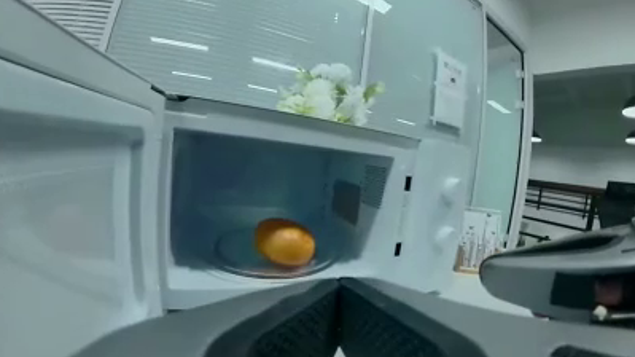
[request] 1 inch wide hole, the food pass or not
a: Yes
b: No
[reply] b
